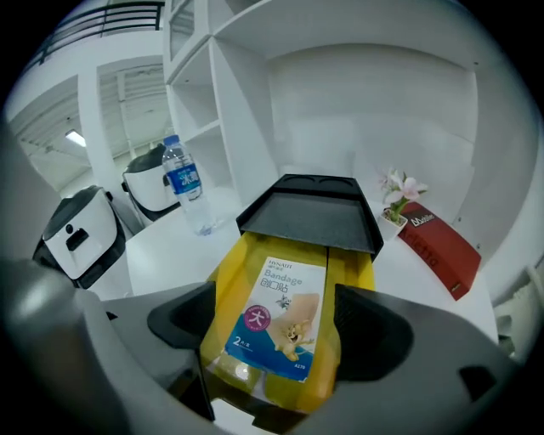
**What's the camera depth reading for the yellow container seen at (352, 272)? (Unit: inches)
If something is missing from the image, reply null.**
Around 6.7 in.

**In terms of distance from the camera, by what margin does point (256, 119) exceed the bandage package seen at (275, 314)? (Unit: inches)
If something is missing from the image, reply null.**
Point (256, 119) is 8.4 in farther back.

